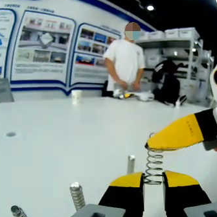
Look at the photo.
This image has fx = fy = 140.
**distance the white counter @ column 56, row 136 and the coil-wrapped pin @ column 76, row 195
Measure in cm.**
Roughly 28.6 cm.

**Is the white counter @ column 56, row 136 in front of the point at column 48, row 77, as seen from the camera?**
Yes.

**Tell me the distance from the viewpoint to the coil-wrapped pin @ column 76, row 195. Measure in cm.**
Roughly 13.9 cm.

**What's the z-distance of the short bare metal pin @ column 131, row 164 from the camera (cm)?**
Roughly 20.6 cm.

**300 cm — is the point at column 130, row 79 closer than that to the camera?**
Yes.

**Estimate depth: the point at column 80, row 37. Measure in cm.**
Roughly 211.8 cm.

